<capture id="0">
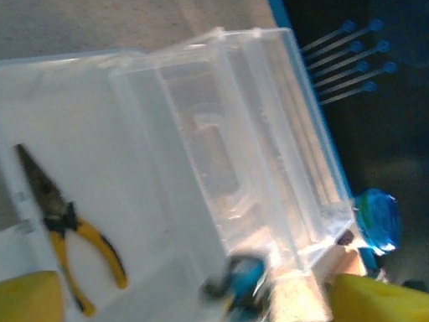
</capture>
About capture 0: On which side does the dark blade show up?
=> left
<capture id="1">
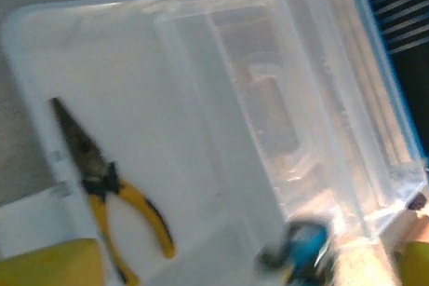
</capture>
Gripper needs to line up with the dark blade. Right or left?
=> left
